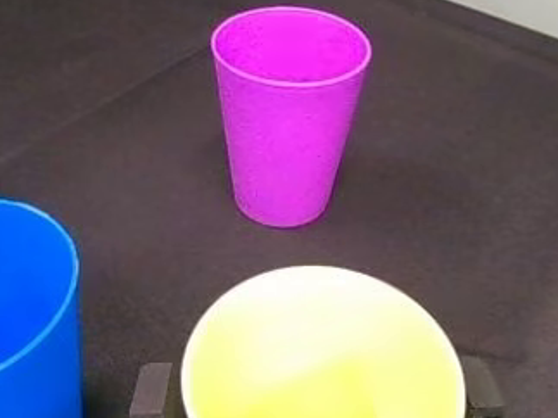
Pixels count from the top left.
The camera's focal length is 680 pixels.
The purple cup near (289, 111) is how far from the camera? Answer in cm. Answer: 25.4 cm
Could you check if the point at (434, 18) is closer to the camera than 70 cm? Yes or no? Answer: yes
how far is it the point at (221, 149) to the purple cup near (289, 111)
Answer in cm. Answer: 10.0 cm
